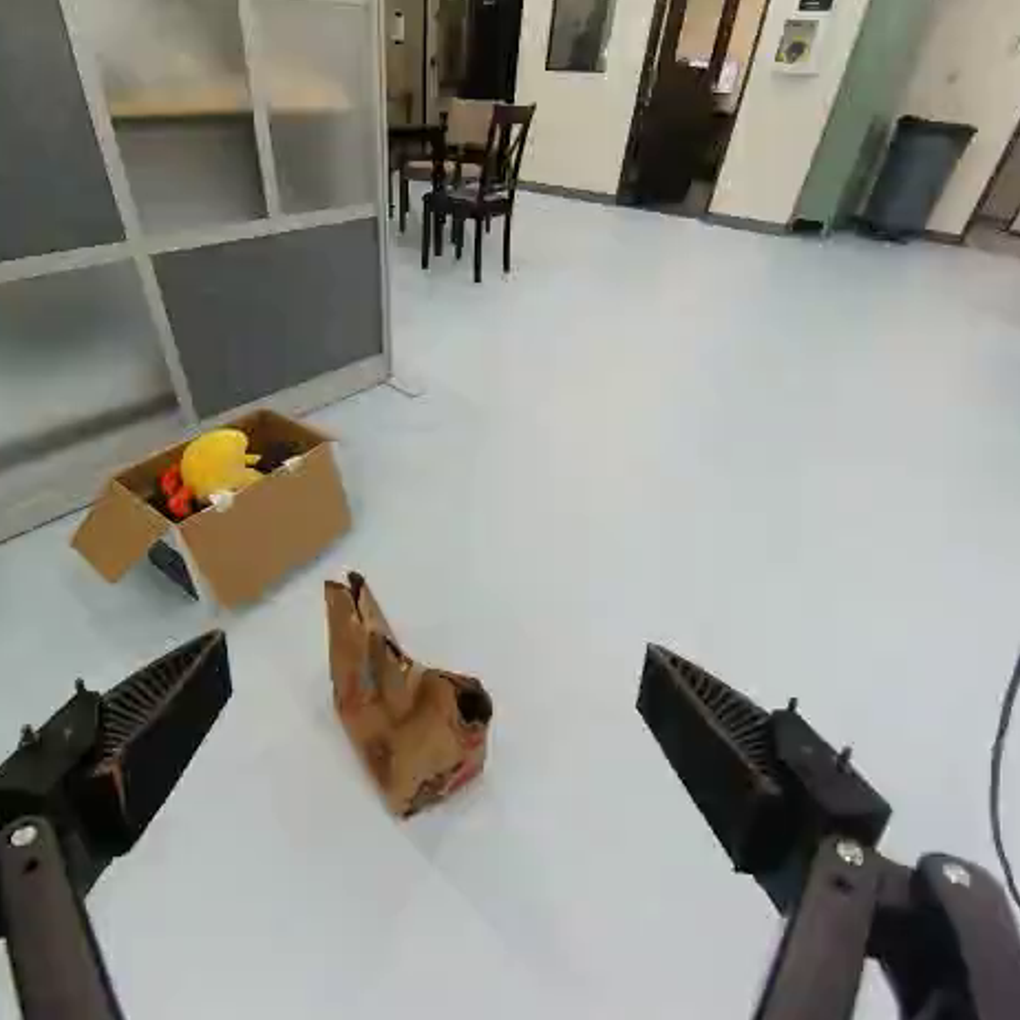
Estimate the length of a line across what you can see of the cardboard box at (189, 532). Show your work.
True span ≈ 57.1 cm
Opposite edges: (100, 571), (335, 471)
Span in the image = √((335 - 100)² + (571 - 471)²) = 255 px
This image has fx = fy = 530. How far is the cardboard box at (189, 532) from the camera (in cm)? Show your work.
Distance = focal length · true span / span in the image = 530 · 57.1 / 255 = 118.7 cm
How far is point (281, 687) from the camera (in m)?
1.141
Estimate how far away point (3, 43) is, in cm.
97.1
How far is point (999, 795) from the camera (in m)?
0.945
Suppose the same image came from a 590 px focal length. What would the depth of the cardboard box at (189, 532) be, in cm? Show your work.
Distance = focal length · true span / span in the image = 590 · 57.1 / 255 = 132.1 cm
